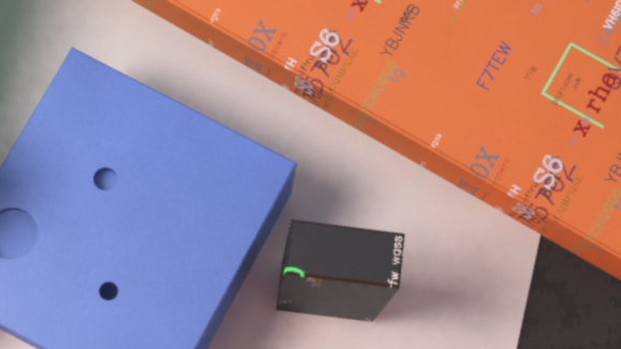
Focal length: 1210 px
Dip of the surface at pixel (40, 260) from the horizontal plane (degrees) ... 0°
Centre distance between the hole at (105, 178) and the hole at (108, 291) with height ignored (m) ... 0.033 metres
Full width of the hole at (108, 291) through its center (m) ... 0.006 metres
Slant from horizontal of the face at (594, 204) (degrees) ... 0°
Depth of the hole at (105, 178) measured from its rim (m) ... 0.004 metres
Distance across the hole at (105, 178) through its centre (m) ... 0.007 metres
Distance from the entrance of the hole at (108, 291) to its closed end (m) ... 0.009 metres
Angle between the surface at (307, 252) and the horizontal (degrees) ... 0°
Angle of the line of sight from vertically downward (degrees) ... 15°
